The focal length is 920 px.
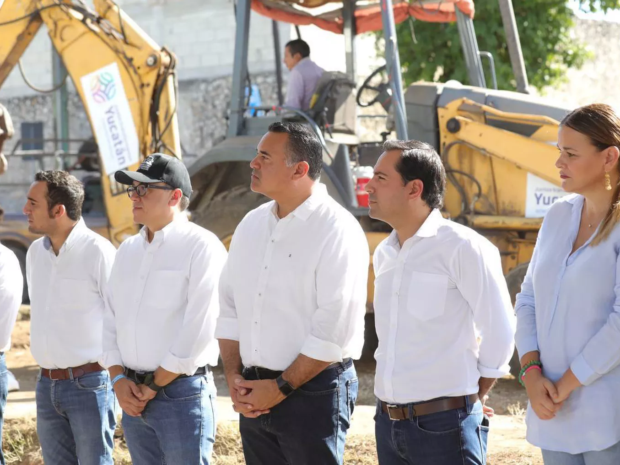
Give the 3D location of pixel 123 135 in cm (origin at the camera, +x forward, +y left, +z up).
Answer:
(816, 165, 86)

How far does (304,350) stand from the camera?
10.0ft

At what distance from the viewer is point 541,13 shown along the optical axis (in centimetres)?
1424

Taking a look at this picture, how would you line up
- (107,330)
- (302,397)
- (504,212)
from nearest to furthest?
(302,397) < (107,330) < (504,212)

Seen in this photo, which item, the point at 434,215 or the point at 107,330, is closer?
the point at 434,215

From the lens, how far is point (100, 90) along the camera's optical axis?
8.33 m

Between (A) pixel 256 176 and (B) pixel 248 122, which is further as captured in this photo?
(B) pixel 248 122

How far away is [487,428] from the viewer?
9.87ft

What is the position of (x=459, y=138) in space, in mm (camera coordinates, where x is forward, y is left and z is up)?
(7223, -1173, 740)

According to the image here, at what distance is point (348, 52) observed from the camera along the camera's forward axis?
801 centimetres

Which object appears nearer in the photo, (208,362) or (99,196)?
(208,362)

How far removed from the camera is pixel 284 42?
17238 millimetres

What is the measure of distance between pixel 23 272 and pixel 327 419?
28.4 feet

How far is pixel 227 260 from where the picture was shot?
3442 mm

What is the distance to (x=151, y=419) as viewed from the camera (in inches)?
136

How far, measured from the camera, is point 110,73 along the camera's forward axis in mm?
8301

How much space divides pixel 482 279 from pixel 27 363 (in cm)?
725

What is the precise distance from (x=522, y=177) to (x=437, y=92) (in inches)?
39.4

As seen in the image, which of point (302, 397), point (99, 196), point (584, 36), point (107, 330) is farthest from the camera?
point (584, 36)

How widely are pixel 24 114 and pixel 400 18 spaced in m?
15.4

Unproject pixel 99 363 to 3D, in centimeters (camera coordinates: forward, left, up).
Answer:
(397, 91, -56)

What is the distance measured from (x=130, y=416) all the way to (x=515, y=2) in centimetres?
1207

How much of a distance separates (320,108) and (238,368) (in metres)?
4.40
